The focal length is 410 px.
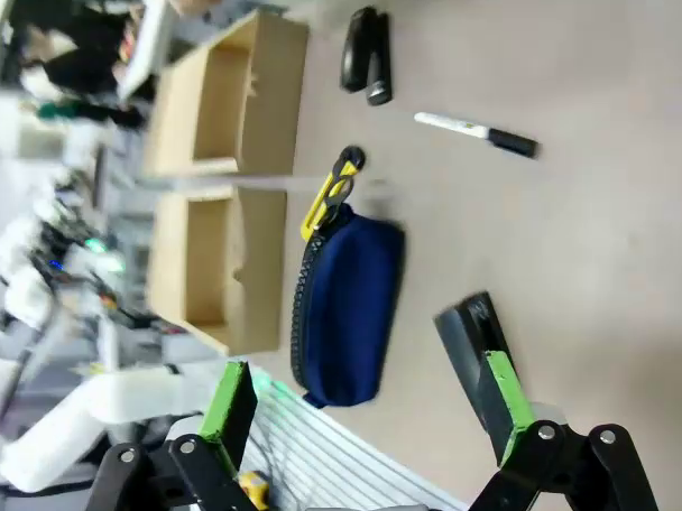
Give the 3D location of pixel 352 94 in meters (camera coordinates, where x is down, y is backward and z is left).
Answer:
(-0.199, -0.478, -0.014)

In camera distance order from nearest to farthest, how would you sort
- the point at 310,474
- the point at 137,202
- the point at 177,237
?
the point at 177,237, the point at 310,474, the point at 137,202

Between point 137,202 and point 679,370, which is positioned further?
point 137,202

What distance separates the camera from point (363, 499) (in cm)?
65.7

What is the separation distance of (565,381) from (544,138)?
0.661ft

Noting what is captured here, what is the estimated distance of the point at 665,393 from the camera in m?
0.22

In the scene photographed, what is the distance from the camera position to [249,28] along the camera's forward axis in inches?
21.46

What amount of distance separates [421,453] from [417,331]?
0.440ft

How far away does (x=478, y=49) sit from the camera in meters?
0.34

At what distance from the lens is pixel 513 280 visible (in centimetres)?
32.7

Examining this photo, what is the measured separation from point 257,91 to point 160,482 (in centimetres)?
52.0

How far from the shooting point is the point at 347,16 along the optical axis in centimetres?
48.6

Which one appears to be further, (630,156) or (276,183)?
(276,183)

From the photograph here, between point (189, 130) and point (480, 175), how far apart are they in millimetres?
514

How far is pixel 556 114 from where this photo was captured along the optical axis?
0.957 ft

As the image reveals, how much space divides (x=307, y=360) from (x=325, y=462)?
45.4cm

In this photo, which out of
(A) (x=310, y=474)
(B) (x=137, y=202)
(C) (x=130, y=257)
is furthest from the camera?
(B) (x=137, y=202)

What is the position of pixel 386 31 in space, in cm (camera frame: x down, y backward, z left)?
(-26.5, -43.1, -5.3)

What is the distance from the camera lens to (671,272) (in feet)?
0.74

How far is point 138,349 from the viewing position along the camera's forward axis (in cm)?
245.3

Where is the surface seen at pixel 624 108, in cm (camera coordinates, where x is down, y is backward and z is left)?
(-11.5, -24.7, -21.8)

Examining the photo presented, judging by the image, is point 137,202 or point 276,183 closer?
point 276,183
